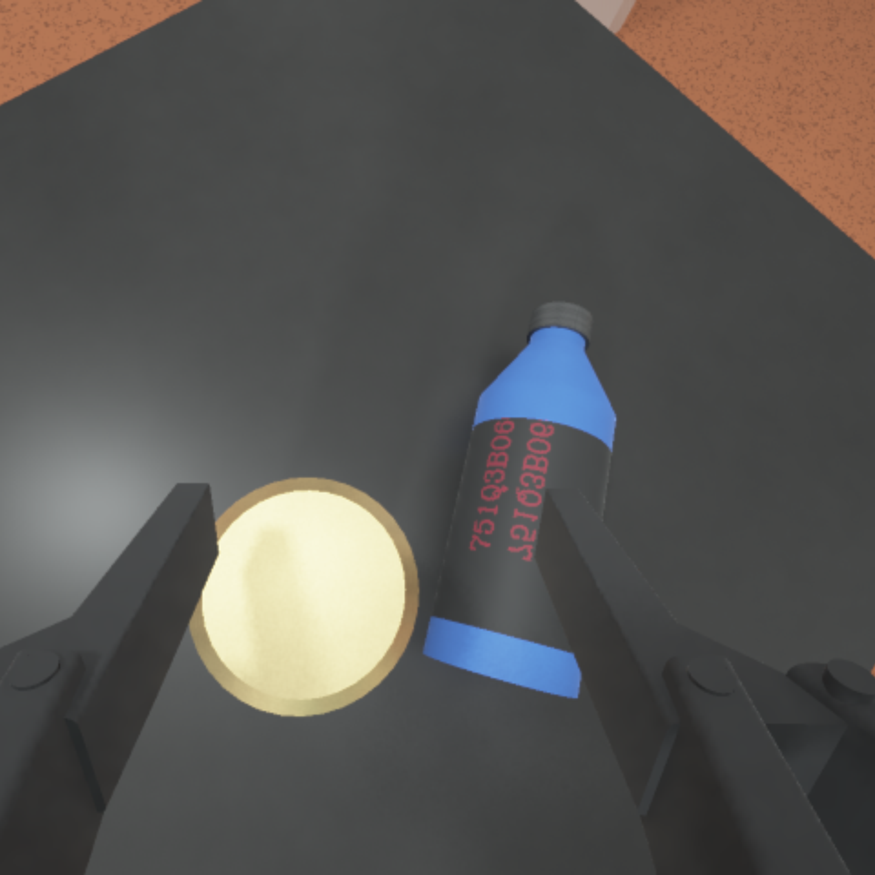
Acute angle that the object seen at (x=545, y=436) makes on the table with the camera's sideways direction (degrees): 77
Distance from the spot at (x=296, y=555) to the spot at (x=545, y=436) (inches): 5.2
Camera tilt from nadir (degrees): 21
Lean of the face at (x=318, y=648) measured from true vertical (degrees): 90
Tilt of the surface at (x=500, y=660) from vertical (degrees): 70
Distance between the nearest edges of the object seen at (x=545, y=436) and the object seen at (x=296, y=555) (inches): 1.0
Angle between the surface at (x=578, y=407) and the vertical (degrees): 85
